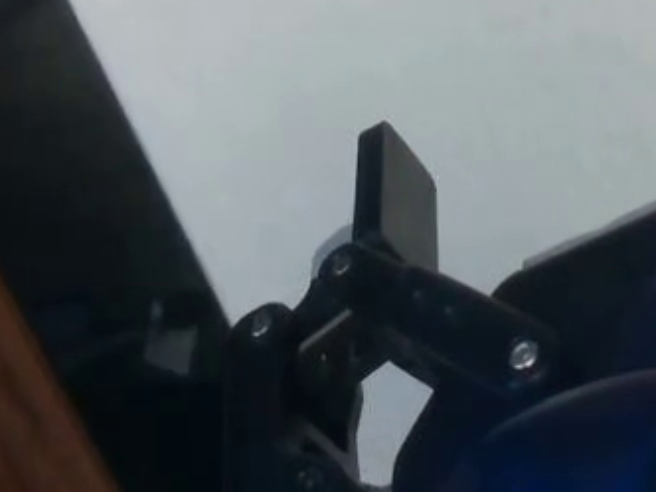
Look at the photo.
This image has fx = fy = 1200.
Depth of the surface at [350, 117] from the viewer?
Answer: about 0.693 m
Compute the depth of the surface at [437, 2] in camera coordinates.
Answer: about 0.636 m
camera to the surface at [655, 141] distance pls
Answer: about 0.631 m
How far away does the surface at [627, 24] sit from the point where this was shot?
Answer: about 0.603 m
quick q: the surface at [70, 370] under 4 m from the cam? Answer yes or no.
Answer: yes
